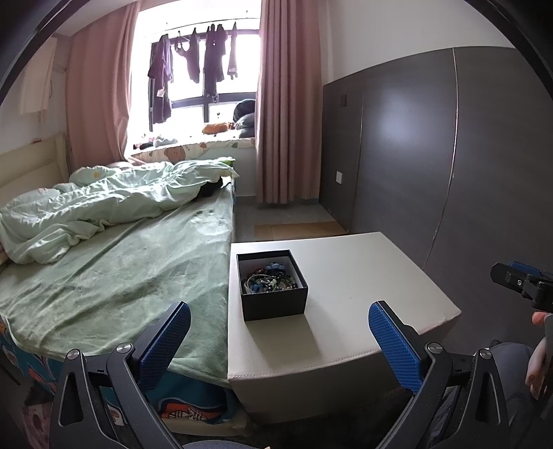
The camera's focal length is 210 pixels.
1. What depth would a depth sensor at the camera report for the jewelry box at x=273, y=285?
Approximately 35.6 centimetres.
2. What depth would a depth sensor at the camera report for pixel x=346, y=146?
Approximately 138.0 centimetres.
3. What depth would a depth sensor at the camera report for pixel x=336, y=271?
Approximately 44.1 centimetres.
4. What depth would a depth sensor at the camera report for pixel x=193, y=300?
Approximately 35.3 centimetres.
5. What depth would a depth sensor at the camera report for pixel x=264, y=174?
Approximately 178.4 centimetres.
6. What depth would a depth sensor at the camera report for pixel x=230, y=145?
Approximately 171.3 centimetres.
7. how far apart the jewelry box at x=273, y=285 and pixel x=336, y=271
Somewhere around 15.8 centimetres.
